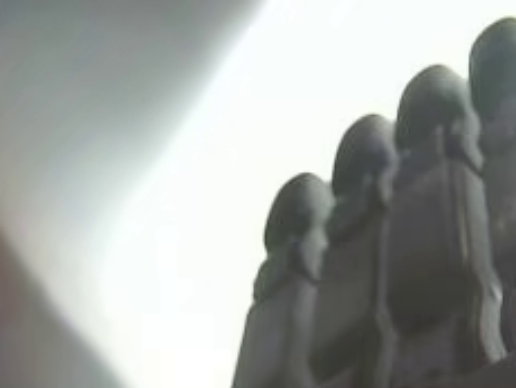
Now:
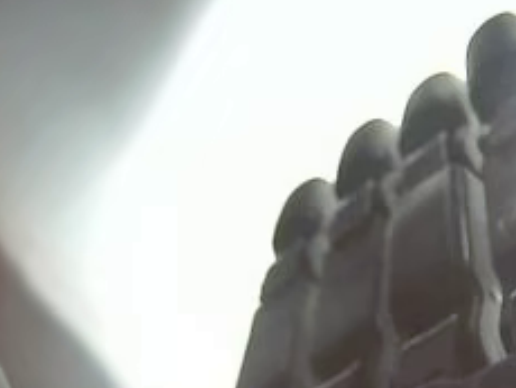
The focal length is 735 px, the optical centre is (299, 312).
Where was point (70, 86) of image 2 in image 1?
[98, 109]
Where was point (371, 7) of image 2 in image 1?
[395, 45]
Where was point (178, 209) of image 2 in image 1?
[199, 230]
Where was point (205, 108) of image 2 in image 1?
[229, 135]
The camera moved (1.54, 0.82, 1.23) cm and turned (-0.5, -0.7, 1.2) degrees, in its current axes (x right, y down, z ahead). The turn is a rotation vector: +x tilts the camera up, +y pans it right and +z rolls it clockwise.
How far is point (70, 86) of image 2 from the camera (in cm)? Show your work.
In image 1: (98, 109)
Lens distortion: small
Corrected for the turn = (98, 109) rotated by (0.5, 0.7, -1.2) degrees = (103, 107)
Parallax in x = 103 - 70 = 33 px
Pixels from centre = 103 - 299 = -196 px
Depth = (focal length * move right - pixels from centre * move ahead) / parallax = (735 * 1.54 - (-196) * 1.23) / 33 = (1131.9 - (-241.08)) / 33 = 1372.98 / 33 = 41.6 cm
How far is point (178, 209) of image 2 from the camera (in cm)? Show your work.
In image 1: (199, 230)
Lens distortion: small
Corrected for the turn = (199, 230) rotated by (0.5, 0.7, -1.2) degrees = (206, 226)
Parallax in x = 206 - 178 = 28 px
Pixels from centre = 206 - 299 = -93 px
Depth = (focal length * move right - pixels from centre * move ahead) / parallax = (735 * 1.54 - (-93) * 1.23) / 28 = (1131.9 - (-114.39)) / 28 = 1246.29 / 28 = 44.5 cm
